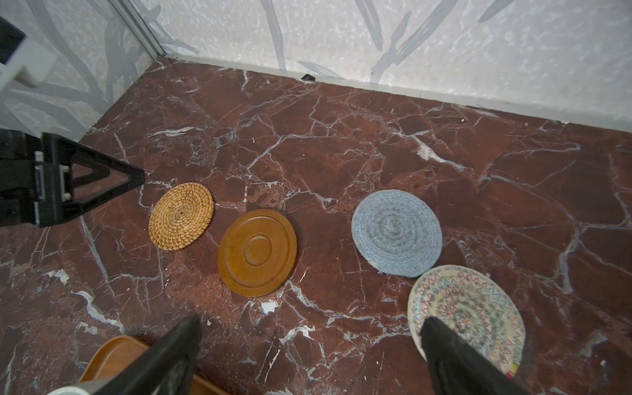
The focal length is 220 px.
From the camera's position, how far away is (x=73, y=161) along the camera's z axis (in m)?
0.18

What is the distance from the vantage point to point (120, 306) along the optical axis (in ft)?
1.00

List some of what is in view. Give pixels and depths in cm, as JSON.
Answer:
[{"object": "cream patterned coaster", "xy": [468, 308], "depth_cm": 23.3}]

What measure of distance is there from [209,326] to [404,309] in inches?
9.17

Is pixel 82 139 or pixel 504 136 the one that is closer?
pixel 504 136

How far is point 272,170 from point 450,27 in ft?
1.06

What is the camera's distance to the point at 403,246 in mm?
270

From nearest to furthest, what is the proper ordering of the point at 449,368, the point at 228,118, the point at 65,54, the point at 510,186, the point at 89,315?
the point at 449,368
the point at 510,186
the point at 89,315
the point at 228,118
the point at 65,54

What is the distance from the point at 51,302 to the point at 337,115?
51.4 centimetres

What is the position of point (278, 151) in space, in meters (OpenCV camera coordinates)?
(-0.049, -0.074, 0.375)

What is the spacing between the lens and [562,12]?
0.866 ft

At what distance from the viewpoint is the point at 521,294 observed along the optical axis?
235 millimetres

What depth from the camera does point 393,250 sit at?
270 millimetres

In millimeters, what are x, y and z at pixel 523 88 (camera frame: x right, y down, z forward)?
(329, -157, 339)

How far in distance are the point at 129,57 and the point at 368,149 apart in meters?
0.66

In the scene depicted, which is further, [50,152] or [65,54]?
[65,54]

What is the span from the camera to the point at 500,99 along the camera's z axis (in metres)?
0.36

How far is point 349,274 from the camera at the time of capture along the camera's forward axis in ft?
0.90
